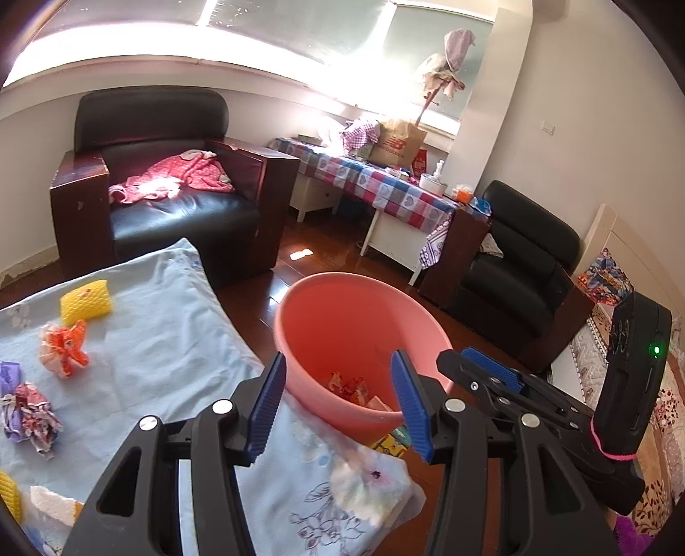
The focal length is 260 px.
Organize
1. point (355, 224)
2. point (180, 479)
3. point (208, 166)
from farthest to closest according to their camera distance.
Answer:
point (355, 224)
point (208, 166)
point (180, 479)

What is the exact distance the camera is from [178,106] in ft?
2.661

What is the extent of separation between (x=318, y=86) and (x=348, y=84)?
14.19 inches

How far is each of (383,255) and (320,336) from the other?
138.7cm

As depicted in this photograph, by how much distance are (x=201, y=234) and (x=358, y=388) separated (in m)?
0.681

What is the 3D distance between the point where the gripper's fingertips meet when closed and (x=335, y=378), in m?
0.325

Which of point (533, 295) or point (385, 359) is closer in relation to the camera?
point (385, 359)

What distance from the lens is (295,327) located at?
12.89 inches

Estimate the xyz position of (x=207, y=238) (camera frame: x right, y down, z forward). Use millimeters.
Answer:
(-439, -175, 784)

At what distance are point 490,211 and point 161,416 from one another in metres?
1.758

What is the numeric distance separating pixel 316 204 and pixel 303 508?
6.106ft

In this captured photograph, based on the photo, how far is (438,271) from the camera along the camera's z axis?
4.312ft

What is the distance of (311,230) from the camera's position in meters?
1.741

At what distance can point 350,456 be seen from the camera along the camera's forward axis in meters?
0.203

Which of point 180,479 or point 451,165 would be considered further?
point 451,165

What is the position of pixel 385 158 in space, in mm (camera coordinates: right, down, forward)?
(301, -887, 1601)

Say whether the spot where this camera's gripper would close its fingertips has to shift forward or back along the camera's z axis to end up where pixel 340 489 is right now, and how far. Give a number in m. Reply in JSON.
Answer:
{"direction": "forward", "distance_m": 0.038}

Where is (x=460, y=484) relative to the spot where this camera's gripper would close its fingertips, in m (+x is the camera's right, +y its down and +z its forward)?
(0.029, 0.012, -0.085)

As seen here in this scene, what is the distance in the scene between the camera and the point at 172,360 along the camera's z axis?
0.228 meters

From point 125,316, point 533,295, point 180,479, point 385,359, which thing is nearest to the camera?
point 180,479

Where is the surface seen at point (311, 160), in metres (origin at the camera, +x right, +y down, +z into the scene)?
(-0.186, -0.832, 1.534)

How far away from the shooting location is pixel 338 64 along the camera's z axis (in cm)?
147.0

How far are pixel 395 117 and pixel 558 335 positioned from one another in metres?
1.688

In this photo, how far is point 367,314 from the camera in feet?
1.324

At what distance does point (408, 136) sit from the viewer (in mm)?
1486

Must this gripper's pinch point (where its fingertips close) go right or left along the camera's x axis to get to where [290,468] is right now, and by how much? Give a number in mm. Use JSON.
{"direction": "left", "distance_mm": 41}

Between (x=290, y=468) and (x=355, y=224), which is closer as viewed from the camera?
(x=290, y=468)
